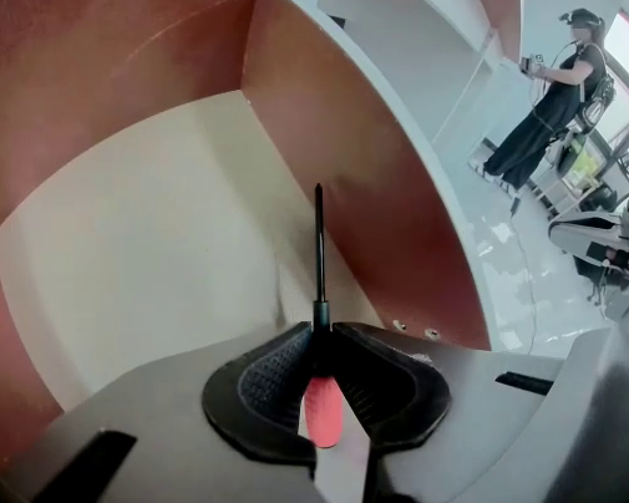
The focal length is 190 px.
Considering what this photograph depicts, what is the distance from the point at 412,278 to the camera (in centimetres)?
10.0

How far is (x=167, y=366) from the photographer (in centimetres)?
9.9

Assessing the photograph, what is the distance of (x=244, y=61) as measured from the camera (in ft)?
0.310

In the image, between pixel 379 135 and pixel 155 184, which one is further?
pixel 155 184

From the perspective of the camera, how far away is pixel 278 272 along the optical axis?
12.9 cm

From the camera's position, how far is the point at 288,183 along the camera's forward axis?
5.26 inches

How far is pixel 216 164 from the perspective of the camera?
11.6 cm

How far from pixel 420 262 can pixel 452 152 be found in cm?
151.6

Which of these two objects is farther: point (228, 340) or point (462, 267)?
point (228, 340)

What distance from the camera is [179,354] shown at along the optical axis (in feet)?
0.338

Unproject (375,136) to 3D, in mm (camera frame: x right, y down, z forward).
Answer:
(26, -48, 68)

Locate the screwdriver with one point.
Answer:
(323, 406)

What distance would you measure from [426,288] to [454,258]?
0.095 ft

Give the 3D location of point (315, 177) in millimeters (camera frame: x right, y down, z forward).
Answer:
(1, -48, 116)

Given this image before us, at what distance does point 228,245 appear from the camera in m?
0.119

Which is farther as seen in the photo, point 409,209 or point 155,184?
point 155,184

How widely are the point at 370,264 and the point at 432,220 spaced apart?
58 mm

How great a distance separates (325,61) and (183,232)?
12.6 cm
